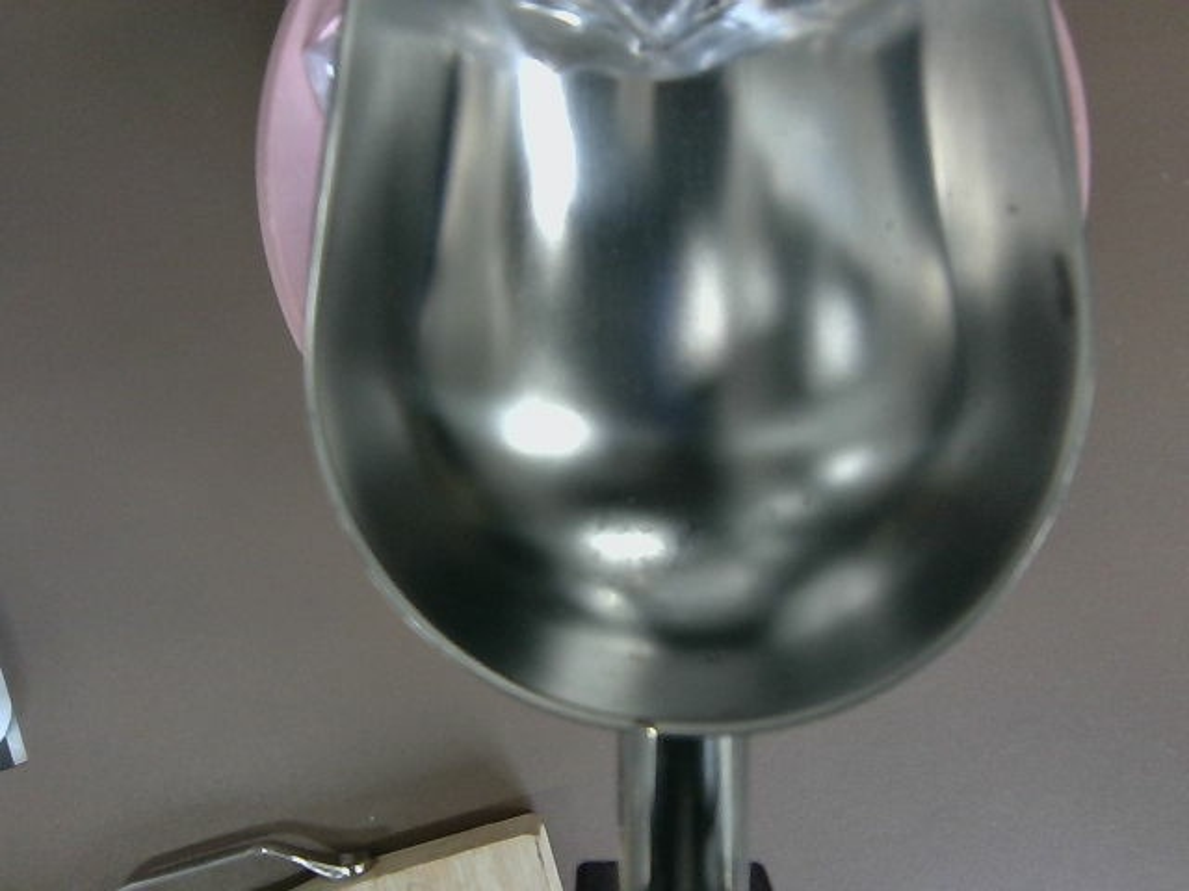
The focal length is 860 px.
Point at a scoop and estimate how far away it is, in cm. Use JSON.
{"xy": [699, 357], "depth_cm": 14.1}
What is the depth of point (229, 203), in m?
0.293
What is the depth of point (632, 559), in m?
0.132
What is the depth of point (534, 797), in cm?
30.5
